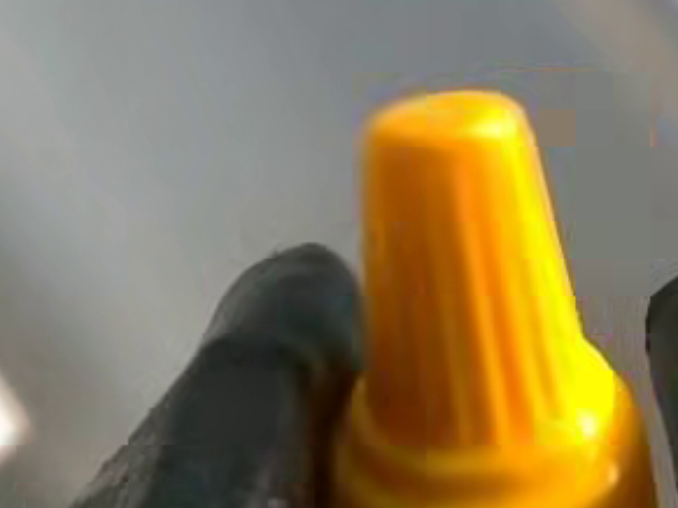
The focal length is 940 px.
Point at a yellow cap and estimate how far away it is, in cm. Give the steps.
Location: (497, 490)
Endpoints: (345, 429), (623, 383)
Span in pixels = √((623 − 345)² + (429 − 383)²) = 282 px
True span ≈ 2.4 cm
Distance from the camera = focal length × true span ÷ span in pixels = 940 × 2.4 ÷ 282 = 8.0 cm
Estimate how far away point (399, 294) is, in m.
0.073
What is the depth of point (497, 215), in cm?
7.2
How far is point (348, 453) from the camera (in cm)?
7.7
